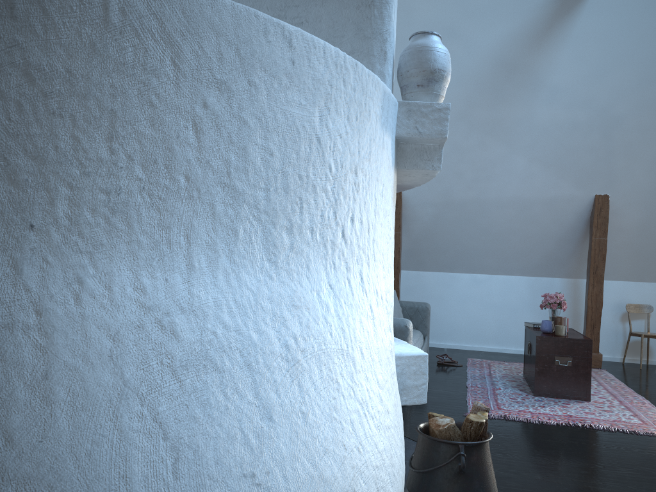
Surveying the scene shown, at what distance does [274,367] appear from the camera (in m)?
1.22

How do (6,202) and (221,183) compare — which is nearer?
(6,202)

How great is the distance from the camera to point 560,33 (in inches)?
203

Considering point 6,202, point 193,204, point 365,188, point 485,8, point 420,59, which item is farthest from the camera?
point 485,8

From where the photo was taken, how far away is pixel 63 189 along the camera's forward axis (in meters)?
1.10

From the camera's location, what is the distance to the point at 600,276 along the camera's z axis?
20.2ft

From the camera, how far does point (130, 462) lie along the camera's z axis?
0.94 meters

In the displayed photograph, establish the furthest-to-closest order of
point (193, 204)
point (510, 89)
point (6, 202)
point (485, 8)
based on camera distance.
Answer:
point (510, 89) > point (485, 8) > point (193, 204) > point (6, 202)

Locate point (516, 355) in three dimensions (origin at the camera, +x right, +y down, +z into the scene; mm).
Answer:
(2268, 1313, 6830)

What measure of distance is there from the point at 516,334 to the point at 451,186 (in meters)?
2.06

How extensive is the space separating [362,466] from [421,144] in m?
1.25

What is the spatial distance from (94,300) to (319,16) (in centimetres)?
144

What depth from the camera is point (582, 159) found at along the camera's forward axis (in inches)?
231

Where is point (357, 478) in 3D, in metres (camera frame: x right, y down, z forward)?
(0.07, 0.51, 1.25)

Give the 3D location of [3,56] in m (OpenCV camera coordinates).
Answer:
(-0.61, -0.35, 1.06)

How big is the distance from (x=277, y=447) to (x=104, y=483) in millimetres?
331

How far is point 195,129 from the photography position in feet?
4.08

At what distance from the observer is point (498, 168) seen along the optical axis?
614cm

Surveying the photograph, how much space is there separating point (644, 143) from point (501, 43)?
1.77m

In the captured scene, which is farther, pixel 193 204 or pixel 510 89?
pixel 510 89

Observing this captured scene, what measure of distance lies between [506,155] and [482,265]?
5.07 ft

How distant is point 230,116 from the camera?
1.30 metres

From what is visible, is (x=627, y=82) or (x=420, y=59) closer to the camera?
(x=420, y=59)
